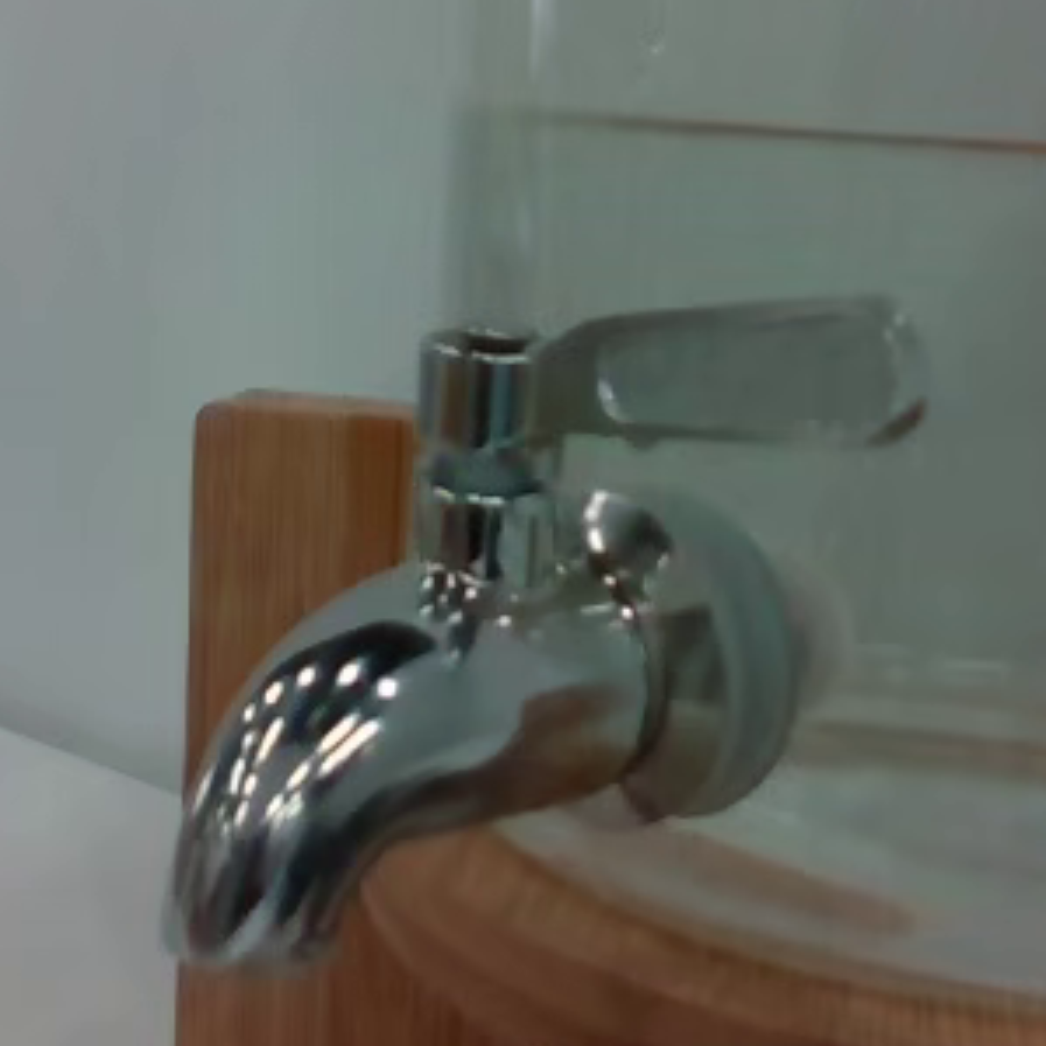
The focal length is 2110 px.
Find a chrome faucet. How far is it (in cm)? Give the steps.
Location: (568, 648)
Opposite edges: (410, 563), (774, 758)
Span in pixels = √((774 − 410)² + (758 − 563)²) = 413 px
Real span ≈ 4.0 cm
Depth = focal length × real span / span in pixels = 2110 × 4.0 / 413 = 20.4 cm
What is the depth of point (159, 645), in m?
0.566
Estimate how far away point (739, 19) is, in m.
0.200
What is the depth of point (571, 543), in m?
0.198
